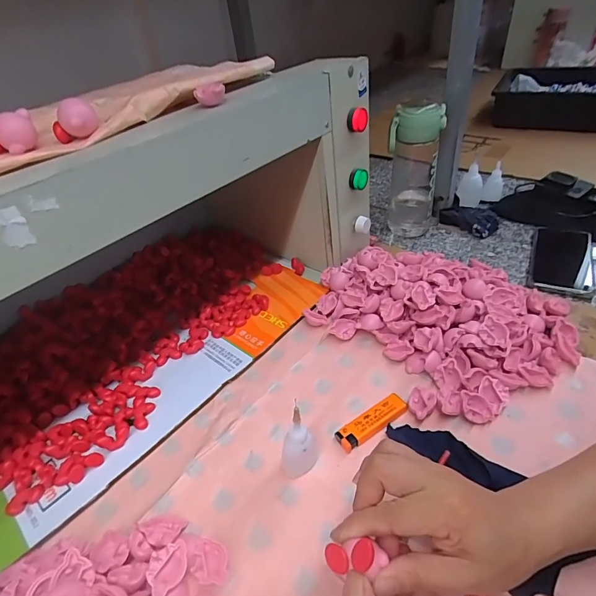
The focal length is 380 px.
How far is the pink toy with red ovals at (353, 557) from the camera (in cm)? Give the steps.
Edge pixels: (327, 564), (388, 555)
Real size across the line of sight ≈ 3.8 cm
Apparent size = √((388 - 327)² + (564 - 555)²) = 62 px
Distance from the camera = focal length · real size / apparent size = 380 · 3.8 / 62 = 23.3 cm
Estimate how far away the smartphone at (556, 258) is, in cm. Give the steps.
Edge pixels: (561, 230), (561, 293)
Real size across the line of sight ≈ 9.5 cm
Apparent size = 293 - 230 = 63 px
Distance from the camera = focal length · real size / apparent size = 380 · 9.5 / 63 = 57.3 cm
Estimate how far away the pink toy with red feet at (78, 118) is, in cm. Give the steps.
Edge pixels: (53, 124), (99, 124)
Real size across the line of sight ≈ 3.7 cm
Apparent size = 99 - 53 = 46 px
Distance from the camera = focal length · real size / apparent size = 380 · 3.7 / 46 = 30.6 cm
